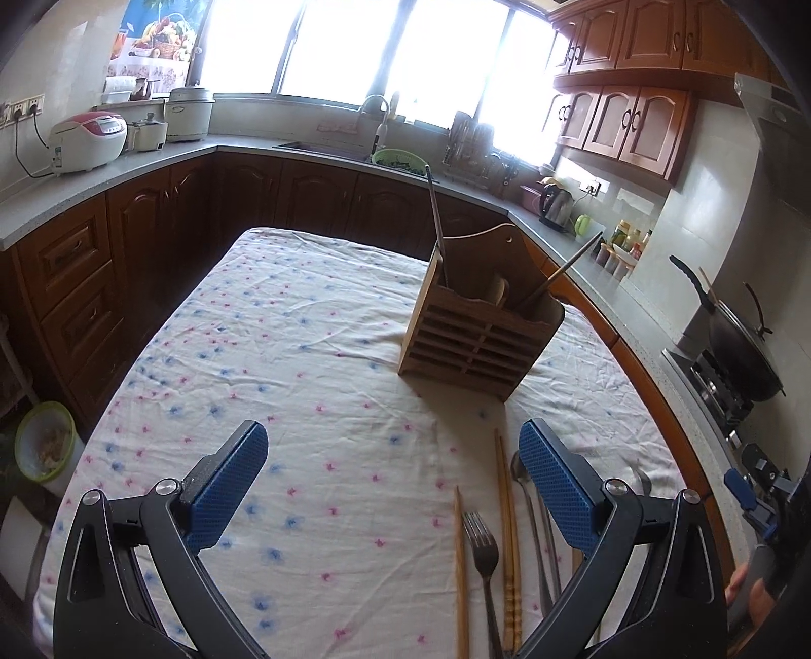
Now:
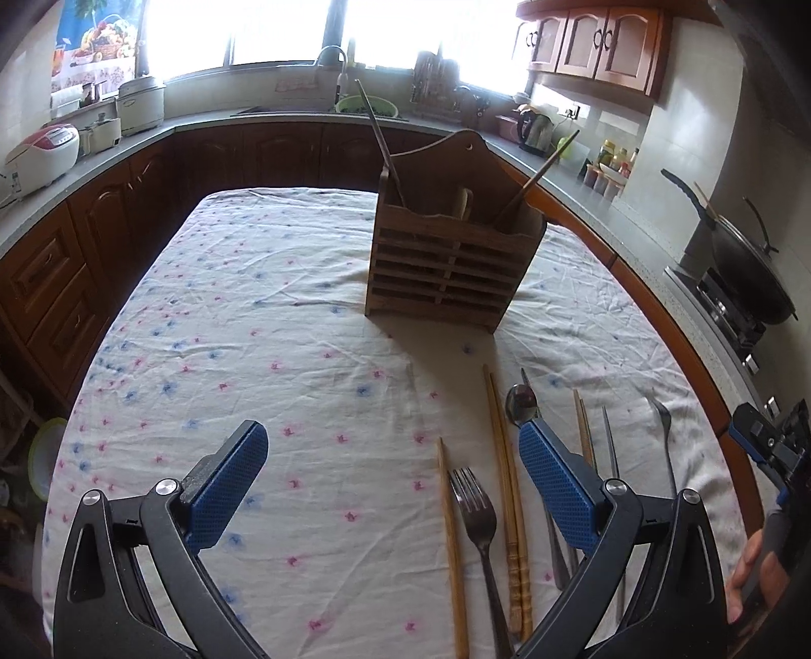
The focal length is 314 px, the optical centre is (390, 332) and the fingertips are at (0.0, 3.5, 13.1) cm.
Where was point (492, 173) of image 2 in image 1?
[525, 264]
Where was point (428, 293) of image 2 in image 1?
[456, 363]
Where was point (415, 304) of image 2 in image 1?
[443, 371]
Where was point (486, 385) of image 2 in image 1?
[496, 446]
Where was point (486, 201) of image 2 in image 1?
[516, 289]
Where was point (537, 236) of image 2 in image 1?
[555, 325]
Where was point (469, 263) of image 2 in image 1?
[495, 342]
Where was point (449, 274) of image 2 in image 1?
[477, 349]
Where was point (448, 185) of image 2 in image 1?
[487, 271]
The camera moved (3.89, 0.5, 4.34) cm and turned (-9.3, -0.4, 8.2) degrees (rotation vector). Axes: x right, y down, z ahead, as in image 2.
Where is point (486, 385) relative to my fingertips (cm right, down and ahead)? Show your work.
Same point in image 1: (496, 446)
Lens distortion: too large to triangulate
Depth by eye ≈ 26.9 cm
Right of the camera ≈ 8.7 cm
Down from the camera ≈ 4.7 cm
From the fingertips = (right, down, depth) - fingertips = (8.7, 4.7, 26.9) - (0.0, 3.5, 13.1) = (8.7, 1.2, 13.8) cm
If I closed now, would that point be between the fingertips? no
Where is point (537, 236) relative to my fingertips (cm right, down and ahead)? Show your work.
Same point in image 1: (555, 325)
Lens distortion: too large to triangulate
Depth by eye ≈ 24.1 cm
Right of the camera ≈ 12.7 cm
Down from the camera ≈ -8.3 cm
From the fingertips = (right, down, depth) - fingertips = (12.7, -8.3, 24.1) - (0.0, 3.5, 13.1) = (12.7, -11.8, 11.0) cm
If I closed now, would that point be between the fingertips? no
